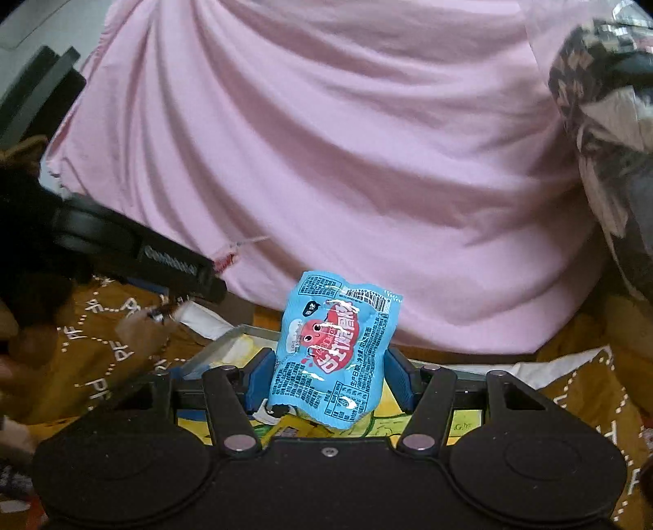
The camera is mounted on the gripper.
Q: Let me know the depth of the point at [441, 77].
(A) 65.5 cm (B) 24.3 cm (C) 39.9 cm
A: (C) 39.9 cm
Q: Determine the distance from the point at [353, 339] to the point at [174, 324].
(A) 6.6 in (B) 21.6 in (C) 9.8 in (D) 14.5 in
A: (D) 14.5 in
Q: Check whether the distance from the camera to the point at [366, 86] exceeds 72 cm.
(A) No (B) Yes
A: (A) No
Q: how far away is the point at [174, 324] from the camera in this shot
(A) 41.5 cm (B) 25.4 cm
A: (A) 41.5 cm
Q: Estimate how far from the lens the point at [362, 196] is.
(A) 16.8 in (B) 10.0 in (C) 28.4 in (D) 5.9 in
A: (A) 16.8 in
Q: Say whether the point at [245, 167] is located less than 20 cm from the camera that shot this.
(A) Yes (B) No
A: (B) No
